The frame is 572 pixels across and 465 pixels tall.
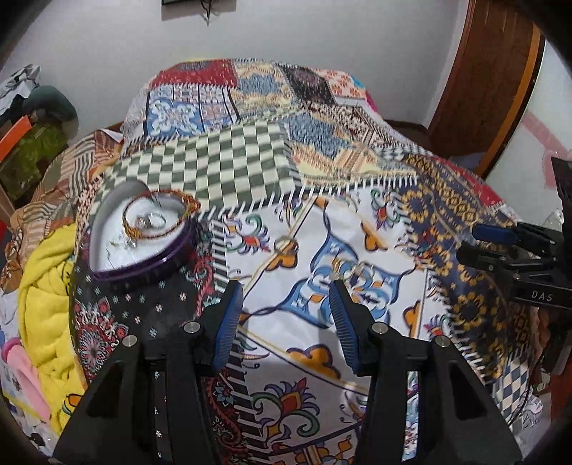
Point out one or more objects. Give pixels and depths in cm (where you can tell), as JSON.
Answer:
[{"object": "beaded bracelet", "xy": [157, 218]}, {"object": "yellow blanket", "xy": [43, 293]}, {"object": "wooden door", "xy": [497, 82]}, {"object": "heart-shaped tin", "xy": [107, 246], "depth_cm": 14.3}, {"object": "patchwork bedspread", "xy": [222, 161], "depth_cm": 22.4}]

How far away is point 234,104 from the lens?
452mm

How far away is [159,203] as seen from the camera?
0.174 metres

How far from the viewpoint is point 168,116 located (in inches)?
14.04

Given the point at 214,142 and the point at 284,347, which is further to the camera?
the point at 214,142

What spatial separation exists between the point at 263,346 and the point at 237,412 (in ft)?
0.167

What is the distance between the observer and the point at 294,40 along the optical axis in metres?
0.966

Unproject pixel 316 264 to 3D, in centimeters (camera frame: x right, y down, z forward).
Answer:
(2.5, 2.9, 18.2)

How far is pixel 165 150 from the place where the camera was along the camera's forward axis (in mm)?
227

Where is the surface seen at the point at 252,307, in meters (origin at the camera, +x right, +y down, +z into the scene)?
(-0.025, 0.056, 0.151)

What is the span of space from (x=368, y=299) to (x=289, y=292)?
0.215ft

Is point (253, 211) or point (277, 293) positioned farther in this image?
point (253, 211)

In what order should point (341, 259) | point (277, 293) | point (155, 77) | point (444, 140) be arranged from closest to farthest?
point (277, 293) → point (341, 259) → point (155, 77) → point (444, 140)

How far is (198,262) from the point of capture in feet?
0.557

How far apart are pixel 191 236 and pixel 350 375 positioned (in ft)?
0.533

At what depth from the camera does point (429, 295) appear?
0.171 m

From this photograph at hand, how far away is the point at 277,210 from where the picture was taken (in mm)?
204

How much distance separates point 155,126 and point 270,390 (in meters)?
0.451
